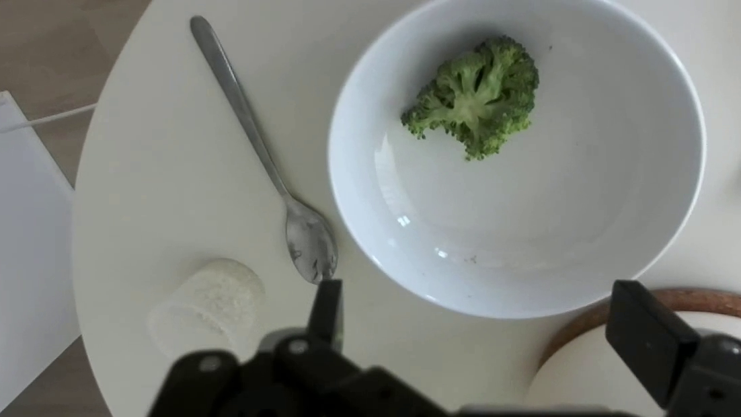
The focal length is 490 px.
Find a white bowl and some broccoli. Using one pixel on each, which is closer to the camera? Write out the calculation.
White bowl: pixel (572, 181), depth ≈ 28.8 cm
Broccoli: pixel (478, 98), depth ≈ 24.7 cm
Depths: 24.7 < 28.8
Answer: broccoli
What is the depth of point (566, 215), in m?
0.297
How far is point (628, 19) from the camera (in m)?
0.195
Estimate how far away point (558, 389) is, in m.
0.300
